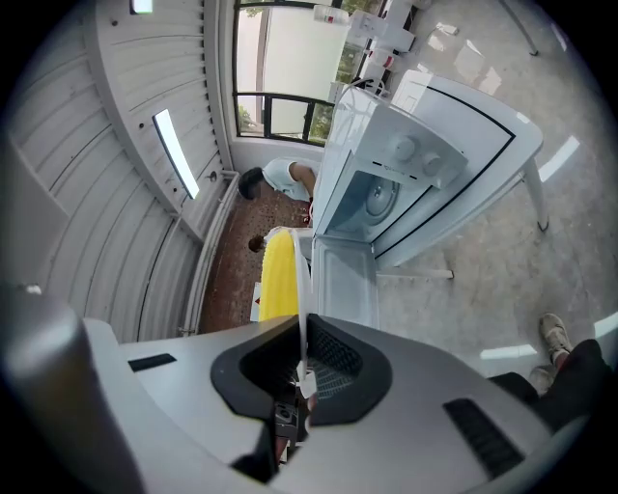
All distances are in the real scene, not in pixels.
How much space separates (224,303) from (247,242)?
125.8 cm

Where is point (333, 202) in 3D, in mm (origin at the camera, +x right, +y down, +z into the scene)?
(68, -120, 393)

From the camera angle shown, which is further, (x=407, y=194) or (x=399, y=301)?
(x=399, y=301)

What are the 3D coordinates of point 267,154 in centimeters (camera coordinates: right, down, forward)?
(-92.6, -204.4, 292.4)

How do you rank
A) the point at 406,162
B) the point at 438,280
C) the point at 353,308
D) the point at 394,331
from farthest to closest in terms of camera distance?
the point at 394,331 > the point at 438,280 > the point at 353,308 > the point at 406,162

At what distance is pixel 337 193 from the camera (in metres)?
0.363

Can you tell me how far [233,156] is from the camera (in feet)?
9.544

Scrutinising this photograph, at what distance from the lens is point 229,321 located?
2.187 meters

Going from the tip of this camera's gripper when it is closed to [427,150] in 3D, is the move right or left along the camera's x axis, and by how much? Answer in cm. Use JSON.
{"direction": "right", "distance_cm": 22.0}

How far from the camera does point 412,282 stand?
116.1 cm

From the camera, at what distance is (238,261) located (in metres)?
2.664

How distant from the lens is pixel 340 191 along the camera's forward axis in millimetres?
358

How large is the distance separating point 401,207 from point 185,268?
3.104 metres

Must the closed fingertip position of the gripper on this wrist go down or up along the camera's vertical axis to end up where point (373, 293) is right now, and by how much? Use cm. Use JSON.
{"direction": "down", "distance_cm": 12.4}

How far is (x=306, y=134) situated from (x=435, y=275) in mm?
3455

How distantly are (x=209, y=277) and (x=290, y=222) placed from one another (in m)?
2.027

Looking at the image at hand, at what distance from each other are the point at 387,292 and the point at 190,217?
324.9 cm

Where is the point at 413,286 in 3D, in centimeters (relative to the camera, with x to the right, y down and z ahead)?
(95.7, 37.4, 114.3)

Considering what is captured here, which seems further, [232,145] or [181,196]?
[232,145]

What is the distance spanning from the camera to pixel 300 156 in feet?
9.800

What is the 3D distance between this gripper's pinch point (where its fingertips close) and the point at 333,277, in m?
0.408

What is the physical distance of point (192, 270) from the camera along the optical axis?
2340 millimetres

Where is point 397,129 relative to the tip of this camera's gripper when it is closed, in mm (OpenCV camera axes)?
(152, -243, 74)

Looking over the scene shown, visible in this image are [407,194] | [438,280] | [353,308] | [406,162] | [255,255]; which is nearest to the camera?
[406,162]

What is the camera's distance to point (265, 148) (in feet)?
9.098

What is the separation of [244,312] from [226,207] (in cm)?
212.9

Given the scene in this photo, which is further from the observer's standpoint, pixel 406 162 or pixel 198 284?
pixel 198 284
